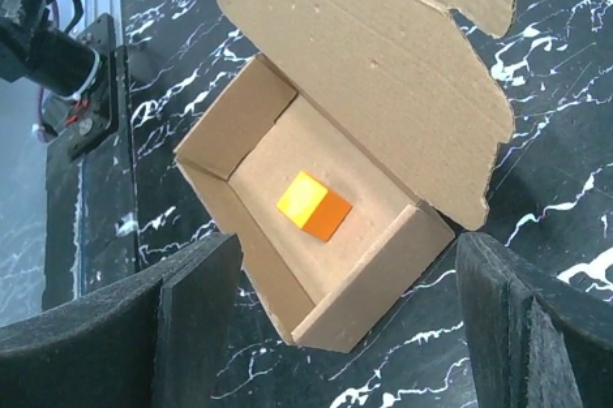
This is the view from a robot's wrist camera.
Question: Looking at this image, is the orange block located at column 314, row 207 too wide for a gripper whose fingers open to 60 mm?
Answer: No

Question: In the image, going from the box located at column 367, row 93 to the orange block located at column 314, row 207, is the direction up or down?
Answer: Down

